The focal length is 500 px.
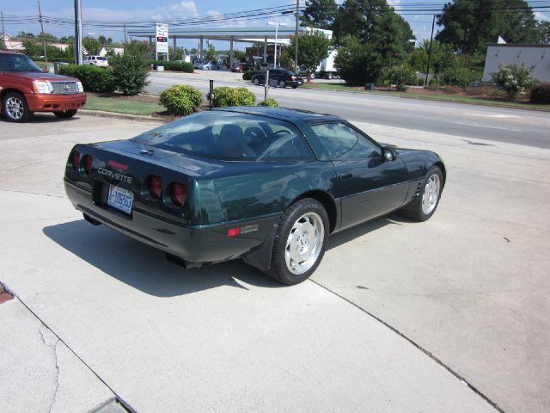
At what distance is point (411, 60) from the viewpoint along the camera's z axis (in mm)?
62281

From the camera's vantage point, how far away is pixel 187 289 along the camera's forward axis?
12.8 feet

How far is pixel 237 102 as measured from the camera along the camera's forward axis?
14.5 metres

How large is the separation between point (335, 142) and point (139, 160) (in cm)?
182

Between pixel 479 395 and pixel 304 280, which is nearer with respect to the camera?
pixel 479 395

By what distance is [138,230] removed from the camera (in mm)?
3727

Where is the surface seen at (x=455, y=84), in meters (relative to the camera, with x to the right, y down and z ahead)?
(17.60, -11.89, 49.16)

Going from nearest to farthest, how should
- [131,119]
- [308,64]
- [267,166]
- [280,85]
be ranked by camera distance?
[267,166] → [131,119] → [280,85] → [308,64]

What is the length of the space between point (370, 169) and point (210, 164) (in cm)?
175

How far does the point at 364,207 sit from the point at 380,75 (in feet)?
155

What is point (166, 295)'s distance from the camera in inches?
148

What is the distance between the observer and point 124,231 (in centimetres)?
390

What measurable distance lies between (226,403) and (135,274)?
175 cm

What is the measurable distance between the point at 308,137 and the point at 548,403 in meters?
2.61

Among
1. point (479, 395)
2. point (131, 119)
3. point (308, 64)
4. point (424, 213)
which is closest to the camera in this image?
point (479, 395)

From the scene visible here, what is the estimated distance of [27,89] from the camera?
463 inches

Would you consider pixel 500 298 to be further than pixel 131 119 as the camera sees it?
No

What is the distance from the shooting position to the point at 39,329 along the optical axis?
10.5 feet

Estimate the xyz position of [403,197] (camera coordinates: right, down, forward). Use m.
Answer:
(1.38, -0.10, 5.39)

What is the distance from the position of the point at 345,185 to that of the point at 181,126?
5.24 feet

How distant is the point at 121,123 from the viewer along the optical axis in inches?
507

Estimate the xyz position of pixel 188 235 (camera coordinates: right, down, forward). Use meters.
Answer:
(-0.58, 0.19, 3.37)

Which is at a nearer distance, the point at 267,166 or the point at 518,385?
the point at 518,385
